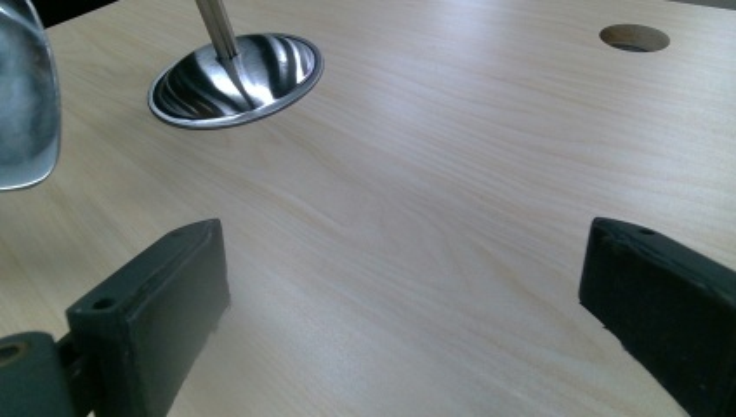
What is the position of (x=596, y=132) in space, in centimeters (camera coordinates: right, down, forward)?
(14.1, -4.7, 23.0)

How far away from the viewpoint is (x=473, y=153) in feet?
0.746

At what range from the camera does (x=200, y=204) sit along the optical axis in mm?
220

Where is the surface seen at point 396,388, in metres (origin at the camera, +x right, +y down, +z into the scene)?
(0.012, 0.069, 0.145)

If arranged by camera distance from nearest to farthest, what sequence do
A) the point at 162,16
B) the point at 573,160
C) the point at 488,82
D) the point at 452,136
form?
the point at 573,160 < the point at 452,136 < the point at 488,82 < the point at 162,16

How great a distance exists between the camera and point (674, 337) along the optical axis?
70 millimetres

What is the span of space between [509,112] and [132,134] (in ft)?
0.878

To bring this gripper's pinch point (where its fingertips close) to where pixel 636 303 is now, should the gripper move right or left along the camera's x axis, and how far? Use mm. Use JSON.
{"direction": "right", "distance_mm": 46}

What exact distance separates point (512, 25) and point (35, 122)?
343 millimetres

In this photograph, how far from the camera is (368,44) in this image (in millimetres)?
332

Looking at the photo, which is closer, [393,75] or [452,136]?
[452,136]

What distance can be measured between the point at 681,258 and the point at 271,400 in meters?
0.139

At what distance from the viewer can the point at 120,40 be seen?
0.392m

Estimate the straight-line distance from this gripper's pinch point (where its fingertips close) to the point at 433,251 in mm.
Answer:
77

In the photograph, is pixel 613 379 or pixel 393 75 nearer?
pixel 613 379

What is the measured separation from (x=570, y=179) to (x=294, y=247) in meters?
0.154

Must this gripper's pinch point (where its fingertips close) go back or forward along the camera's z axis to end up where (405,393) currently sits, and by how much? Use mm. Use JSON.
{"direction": "forward", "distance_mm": 32}

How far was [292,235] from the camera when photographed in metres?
0.199

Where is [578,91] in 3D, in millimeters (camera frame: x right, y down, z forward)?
(147, -82, 259)

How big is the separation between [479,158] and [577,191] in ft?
0.181

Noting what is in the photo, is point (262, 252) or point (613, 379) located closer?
point (613, 379)

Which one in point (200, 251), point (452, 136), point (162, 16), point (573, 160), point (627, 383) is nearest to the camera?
point (200, 251)

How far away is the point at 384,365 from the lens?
15.1cm

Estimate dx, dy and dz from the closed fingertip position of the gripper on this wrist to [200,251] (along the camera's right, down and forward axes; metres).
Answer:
(-0.039, -0.001, -0.044)

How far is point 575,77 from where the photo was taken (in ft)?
0.889

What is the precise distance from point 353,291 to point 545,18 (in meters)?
0.312

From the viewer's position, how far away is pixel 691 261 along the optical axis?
0.225ft
